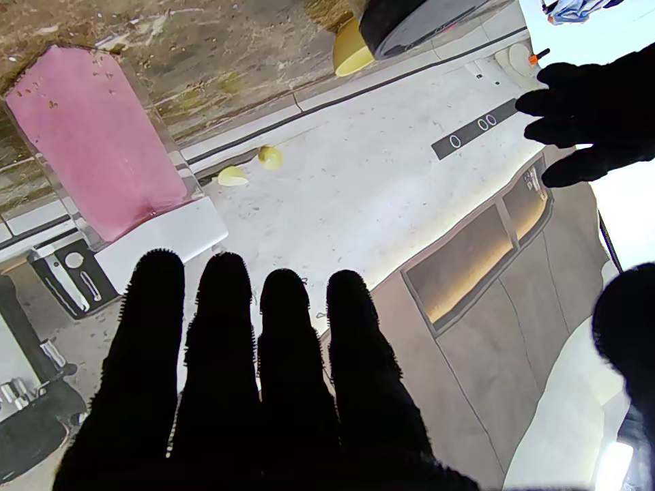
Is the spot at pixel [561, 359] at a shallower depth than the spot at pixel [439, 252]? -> No.
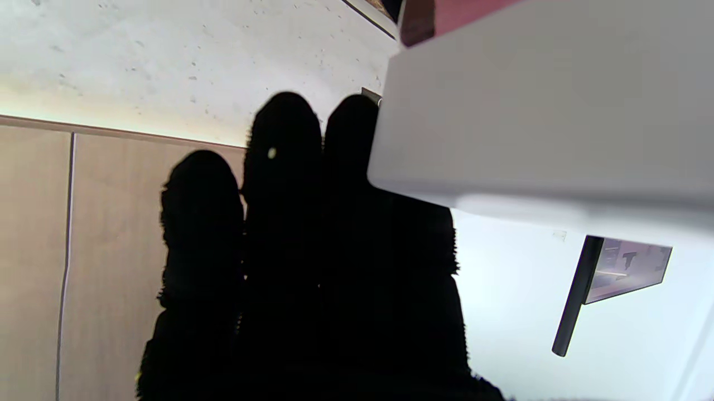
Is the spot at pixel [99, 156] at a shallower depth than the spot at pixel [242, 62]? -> Yes.
